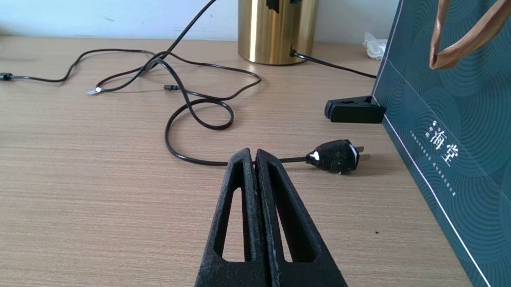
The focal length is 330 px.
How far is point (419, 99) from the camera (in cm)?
29.7
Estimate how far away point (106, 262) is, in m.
0.228
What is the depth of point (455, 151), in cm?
24.4
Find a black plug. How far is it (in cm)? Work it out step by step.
Position in the image: (335, 156)
Edges: (338, 140), (338, 173)
Size in the image = 173 − 140 = 33 px
Real size ≈ 3.1 cm
Depth = focal length × real size / size in the image = 330 × 3.1 / 33 = 31.0 cm
